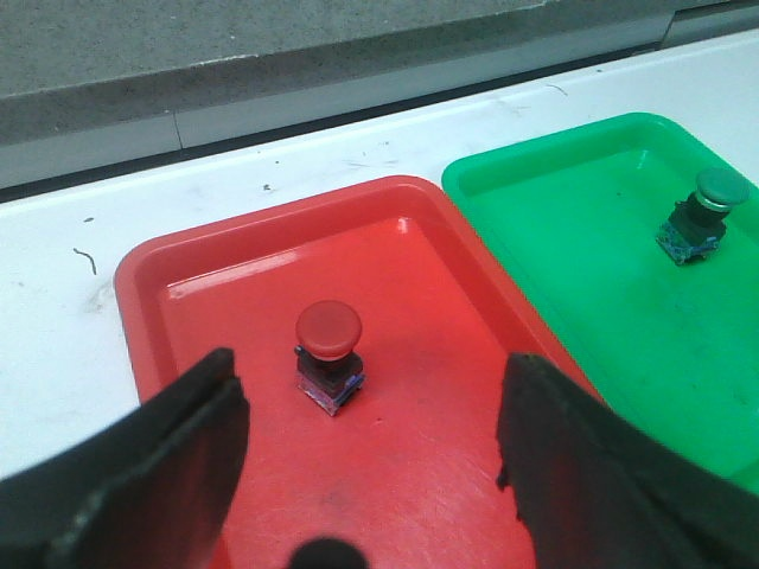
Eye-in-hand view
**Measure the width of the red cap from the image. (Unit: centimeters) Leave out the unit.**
3.7

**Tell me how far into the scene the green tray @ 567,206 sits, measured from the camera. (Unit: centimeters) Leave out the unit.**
52.6

